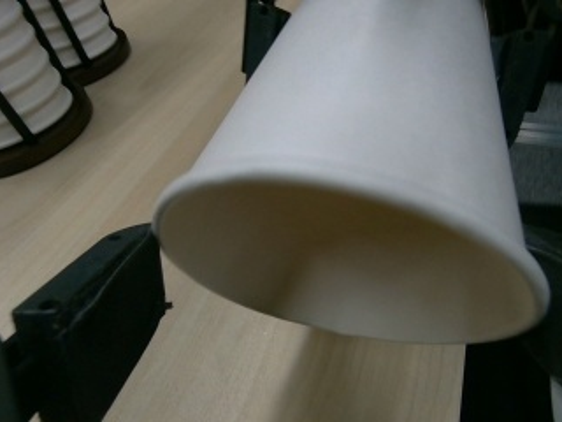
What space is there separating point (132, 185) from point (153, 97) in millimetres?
97

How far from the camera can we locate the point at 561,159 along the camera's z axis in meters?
1.123

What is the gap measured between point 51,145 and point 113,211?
8.2 centimetres

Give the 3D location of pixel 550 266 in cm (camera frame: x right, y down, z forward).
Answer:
(5.1, 1.0, 6.9)

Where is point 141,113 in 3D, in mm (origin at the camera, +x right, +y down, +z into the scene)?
(-103, -72, 287)

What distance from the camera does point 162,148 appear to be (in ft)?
0.835

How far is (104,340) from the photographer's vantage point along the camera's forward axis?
2.77 inches

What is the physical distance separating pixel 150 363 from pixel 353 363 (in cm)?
8.3

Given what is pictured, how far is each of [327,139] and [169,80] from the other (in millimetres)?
294

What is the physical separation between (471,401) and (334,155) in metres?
0.141

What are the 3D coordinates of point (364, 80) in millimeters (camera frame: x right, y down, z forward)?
(13, -21, 60)

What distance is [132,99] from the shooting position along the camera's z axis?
301mm

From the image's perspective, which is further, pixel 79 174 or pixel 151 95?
pixel 151 95

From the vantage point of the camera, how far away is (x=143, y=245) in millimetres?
82

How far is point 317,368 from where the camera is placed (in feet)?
0.486

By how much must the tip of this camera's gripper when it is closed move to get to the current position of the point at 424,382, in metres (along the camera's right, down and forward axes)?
(0.038, 0.056, 0.026)

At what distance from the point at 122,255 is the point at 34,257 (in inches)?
6.44

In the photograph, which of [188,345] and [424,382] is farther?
[188,345]

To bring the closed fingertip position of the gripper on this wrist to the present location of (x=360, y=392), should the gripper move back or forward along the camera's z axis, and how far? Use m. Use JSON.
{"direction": "forward", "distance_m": 0.027}

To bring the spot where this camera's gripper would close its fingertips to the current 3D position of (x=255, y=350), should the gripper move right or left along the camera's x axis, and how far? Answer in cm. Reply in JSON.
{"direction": "left", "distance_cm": 2.5}

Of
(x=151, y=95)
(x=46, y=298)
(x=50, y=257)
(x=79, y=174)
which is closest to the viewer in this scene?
(x=46, y=298)

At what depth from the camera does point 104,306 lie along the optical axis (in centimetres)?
7.0

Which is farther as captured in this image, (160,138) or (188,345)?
(160,138)

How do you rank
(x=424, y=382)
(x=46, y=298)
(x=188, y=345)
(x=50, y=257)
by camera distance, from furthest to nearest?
(x=50, y=257), (x=188, y=345), (x=424, y=382), (x=46, y=298)

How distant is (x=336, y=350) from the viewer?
0.151 meters

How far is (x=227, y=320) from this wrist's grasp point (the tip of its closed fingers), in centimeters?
7.7

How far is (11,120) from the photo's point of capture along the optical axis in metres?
0.241
